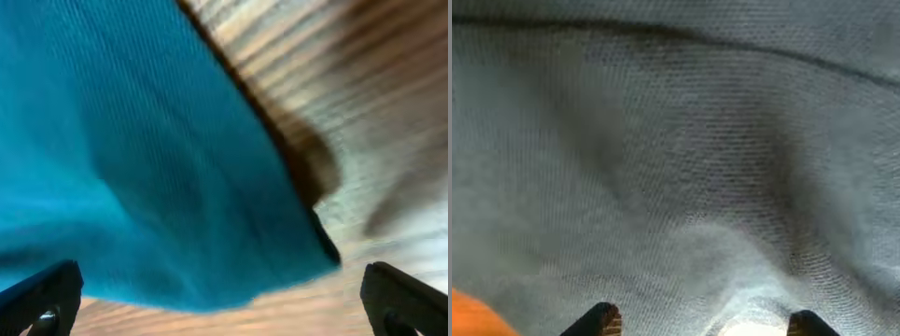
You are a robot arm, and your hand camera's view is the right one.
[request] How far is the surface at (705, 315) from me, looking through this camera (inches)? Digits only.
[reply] 6.9
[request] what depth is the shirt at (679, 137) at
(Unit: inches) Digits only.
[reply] 4.4
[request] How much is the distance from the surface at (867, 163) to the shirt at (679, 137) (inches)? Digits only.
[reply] 2.1
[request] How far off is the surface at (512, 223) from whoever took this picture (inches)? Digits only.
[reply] 5.5
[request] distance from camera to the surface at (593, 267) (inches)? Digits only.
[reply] 6.1
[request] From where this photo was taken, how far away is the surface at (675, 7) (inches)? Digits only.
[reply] 3.4
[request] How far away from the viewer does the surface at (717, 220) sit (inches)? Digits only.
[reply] 5.1
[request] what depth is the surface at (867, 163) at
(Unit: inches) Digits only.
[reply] 4.5
